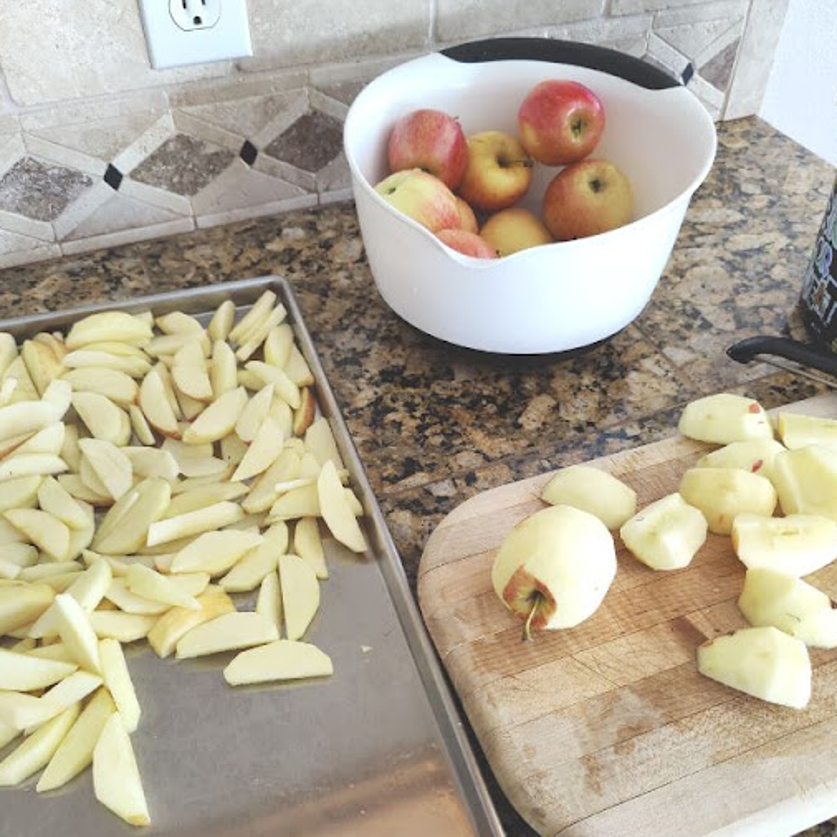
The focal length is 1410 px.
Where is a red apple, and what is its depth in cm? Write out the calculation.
Pixel: (588, 200)
Edge pixels: (545, 220), (627, 181)
Span in pixels = sqrt((627 - 545)^2 + (220 - 181)^2) = 91 px
Real span ≈ 6.9 cm
Distance = focal length * real span / span in pixels = 1410 * 6.9 / 91 = 106.9 cm
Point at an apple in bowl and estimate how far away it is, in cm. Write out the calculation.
Pixel: (420, 199)
Edge pixels: (384, 179), (460, 219)
Span in pixels = sqrt((460 - 384)^2 + (219 - 179)^2) = 86 px
Real span ≈ 6.1 cm
Distance = focal length * real span / span in pixels = 1410 * 6.1 / 86 = 100.0 cm
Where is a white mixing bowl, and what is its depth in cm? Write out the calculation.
Pixel: (540, 273)
Edge pixels: (368, 257), (712, 131)
Span in pixels = sqrt((712 - 368)^2 + (257 - 131)^2) = 366 px
Real span ≈ 26.1 cm
Distance = focal length * real span / span in pixels = 1410 * 26.1 / 366 = 100.5 cm
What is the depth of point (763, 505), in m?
0.920
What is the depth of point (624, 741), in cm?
82.1
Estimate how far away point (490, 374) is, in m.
1.065
